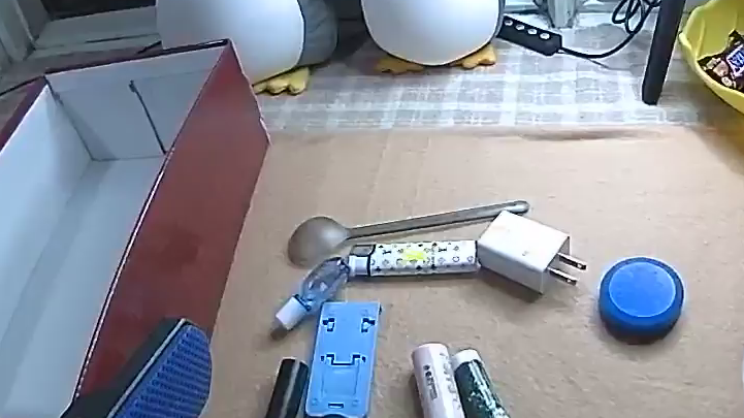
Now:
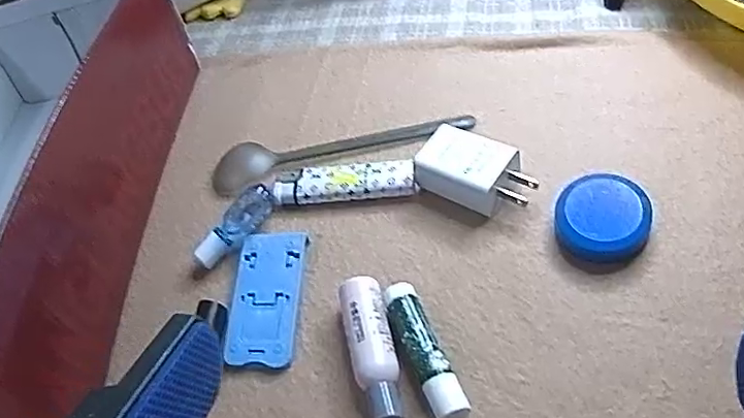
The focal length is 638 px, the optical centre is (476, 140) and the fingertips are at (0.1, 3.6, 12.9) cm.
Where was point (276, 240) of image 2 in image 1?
[351, 308]
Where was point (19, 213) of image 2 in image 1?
[121, 276]
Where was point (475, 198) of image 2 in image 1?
[530, 277]
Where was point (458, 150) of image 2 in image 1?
[517, 234]
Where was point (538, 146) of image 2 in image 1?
[582, 230]
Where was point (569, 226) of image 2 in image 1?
[611, 303]
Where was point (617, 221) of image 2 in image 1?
[653, 299]
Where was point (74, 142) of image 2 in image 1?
[161, 209]
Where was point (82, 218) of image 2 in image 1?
[158, 277]
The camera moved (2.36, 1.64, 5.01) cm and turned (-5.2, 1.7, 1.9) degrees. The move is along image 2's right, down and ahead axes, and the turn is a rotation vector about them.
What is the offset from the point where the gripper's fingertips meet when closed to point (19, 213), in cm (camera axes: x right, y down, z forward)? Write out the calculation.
Same point in image 1: (121, 276)
Lens distortion: too large to triangulate
Depth ≈ 23.6 cm
Right of the camera ≈ -20.9 cm
Down from the camera ≈ 3.3 cm
Offset = (right, down, depth) - fingertips = (-20.9, 3.3, 23.6) - (0.1, 3.6, 12.9) = (-21.0, -0.3, 10.7) cm
Is that point where the fingertips would close? no
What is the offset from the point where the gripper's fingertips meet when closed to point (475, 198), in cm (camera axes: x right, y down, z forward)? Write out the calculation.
Same point in image 1: (530, 277)
Lens distortion: small
With the camera's turn undone = (530, 277) rotated by (5.2, -1.7, -1.9) degrees = (514, 216)
Shift in x = 514 - 475 = 39 px
Pixels from centre = 514 - 476 = 38 px
Depth = (focal length · move right - pixels from centre · move ahead) / shift = (638 · 2.36 - 38 · 5.01) / 39 = (1505.68 - 190.38) / 39 = 1315.3 / 39 = 33.7 cm
Right of the camera = (x - centre x) · depth / focal length = (475 - 476) · 33.7 / 638 = -0.1 cm
Down from the camera = (y - centre y) · depth / focal length = (198 - 140) · 33.7 / 638 = 3.1 cm
Offset = (right, down, depth) - fingertips = (-0.1, 3.1, 33.7) - (0.1, 3.6, 12.9) = (-0.2, -0.5, 20.8) cm
Is that point where the fingertips would close? no
